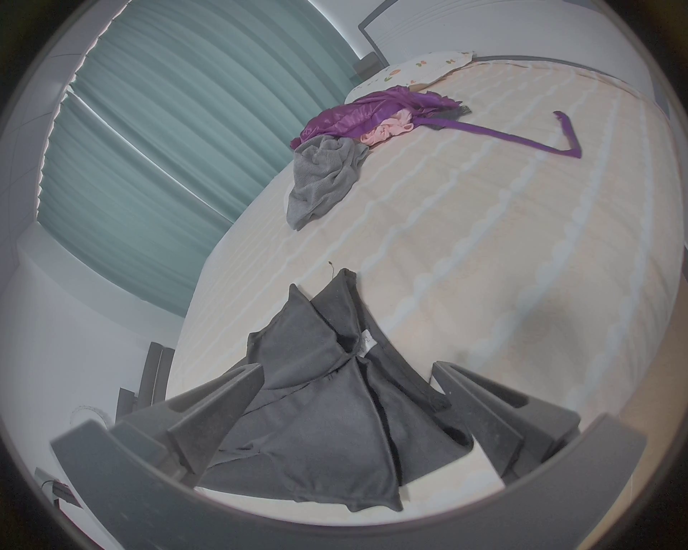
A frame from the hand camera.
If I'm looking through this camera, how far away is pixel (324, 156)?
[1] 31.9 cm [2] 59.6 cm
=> [1] 31.9 cm
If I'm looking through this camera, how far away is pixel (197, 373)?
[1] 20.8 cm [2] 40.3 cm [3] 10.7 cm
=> [2] 40.3 cm
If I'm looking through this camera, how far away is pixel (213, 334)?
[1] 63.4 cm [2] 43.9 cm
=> [2] 43.9 cm
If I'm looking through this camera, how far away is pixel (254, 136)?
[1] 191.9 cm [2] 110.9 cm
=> [2] 110.9 cm
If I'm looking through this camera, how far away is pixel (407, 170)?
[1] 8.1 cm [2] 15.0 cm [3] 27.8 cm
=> [3] 27.8 cm
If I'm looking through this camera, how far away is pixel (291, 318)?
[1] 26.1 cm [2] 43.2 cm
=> [1] 26.1 cm
